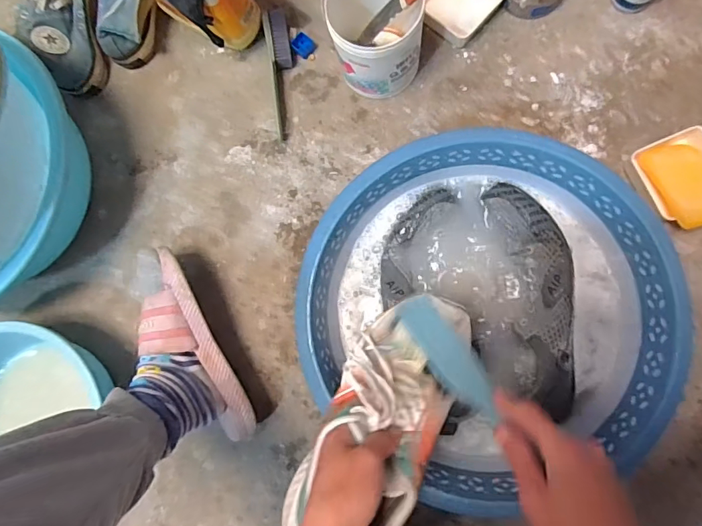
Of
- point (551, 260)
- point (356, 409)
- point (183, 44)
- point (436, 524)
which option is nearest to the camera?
point (356, 409)

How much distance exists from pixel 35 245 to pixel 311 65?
411mm

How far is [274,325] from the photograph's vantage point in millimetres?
612

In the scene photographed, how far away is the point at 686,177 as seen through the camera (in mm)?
539

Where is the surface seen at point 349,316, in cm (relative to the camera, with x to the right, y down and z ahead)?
(-0.2, 5.9, 54.0)

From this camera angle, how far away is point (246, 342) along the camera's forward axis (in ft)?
2.00

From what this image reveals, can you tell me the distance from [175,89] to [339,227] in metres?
0.35

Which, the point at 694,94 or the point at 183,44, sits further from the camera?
the point at 183,44

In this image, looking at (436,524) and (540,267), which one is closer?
(540,267)

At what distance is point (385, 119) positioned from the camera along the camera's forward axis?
617 mm

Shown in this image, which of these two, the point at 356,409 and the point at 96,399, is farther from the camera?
the point at 96,399

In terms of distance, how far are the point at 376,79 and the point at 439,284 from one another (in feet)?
0.82

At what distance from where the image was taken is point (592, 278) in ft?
1.68

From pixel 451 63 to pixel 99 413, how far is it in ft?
1.87

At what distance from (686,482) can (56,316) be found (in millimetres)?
795

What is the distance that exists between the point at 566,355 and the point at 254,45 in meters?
0.55

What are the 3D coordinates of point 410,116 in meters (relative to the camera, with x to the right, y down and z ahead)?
(0.077, -0.192, 0.615)

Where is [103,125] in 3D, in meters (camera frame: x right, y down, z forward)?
(-0.353, -0.197, 0.657)

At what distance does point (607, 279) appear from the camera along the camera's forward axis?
1.660 feet

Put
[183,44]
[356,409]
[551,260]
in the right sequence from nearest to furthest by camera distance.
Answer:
1. [356,409]
2. [551,260]
3. [183,44]

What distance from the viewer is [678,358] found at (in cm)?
44.3

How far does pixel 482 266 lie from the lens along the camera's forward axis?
1.740ft

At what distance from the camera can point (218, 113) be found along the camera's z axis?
2.096 feet
